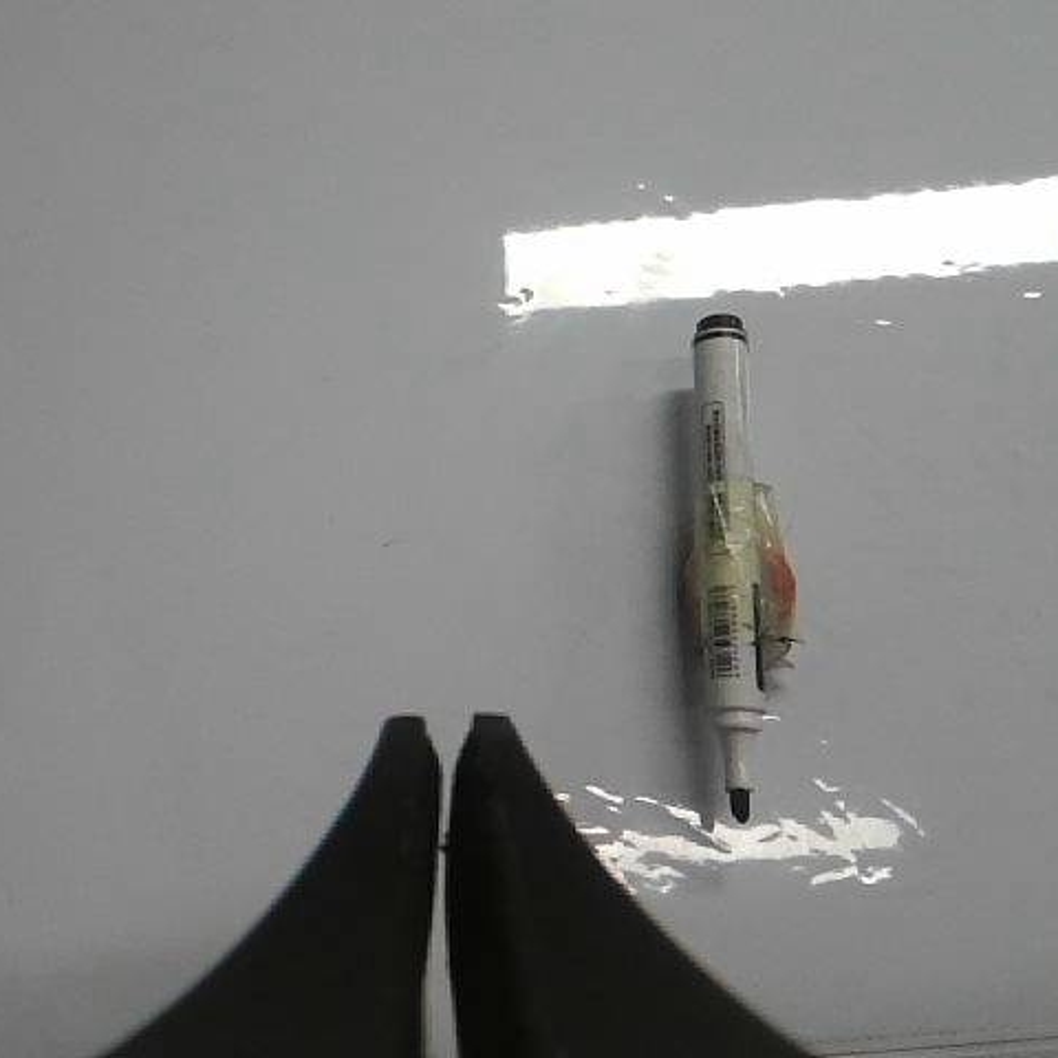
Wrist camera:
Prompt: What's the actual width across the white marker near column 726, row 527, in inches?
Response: 0.6

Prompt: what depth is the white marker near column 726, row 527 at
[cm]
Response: 28.5

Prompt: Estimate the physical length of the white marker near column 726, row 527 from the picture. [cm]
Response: 13.3

